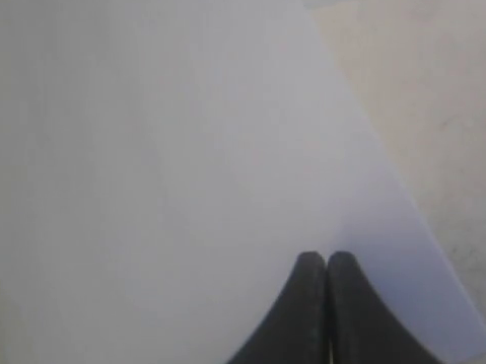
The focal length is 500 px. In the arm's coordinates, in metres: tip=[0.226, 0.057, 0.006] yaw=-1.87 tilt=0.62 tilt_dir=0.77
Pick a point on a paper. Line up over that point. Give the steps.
Paper: at (148, 141)
Where the gripper would land: (333, 295)
Offset right in the picture ≈ -0.068 m
Offset up in the picture ≈ 0.035 m
Picture right, in the arm's axes = (cos(yaw), sin(yaw)) = (cos(-1.87), sin(-1.87)) = (-0.295, -0.956)
Picture up, in the arm's axes = (-sin(yaw), cos(yaw)) = (0.956, -0.295)
Move = offset right × picture right + offset up × picture up = -0.068 × (-0.295, -0.956) + 0.035 × (0.956, -0.295) = (0.054, 0.055) m
Target = tip + move = (0.226, 0.057) + (0.054, 0.055) = (0.280, 0.112) m
Length of the move = √(0.054² + 0.055²) = 0.077 m
Lined up already (within 0.02 m)? 0.077 ≥ 0.02, so no
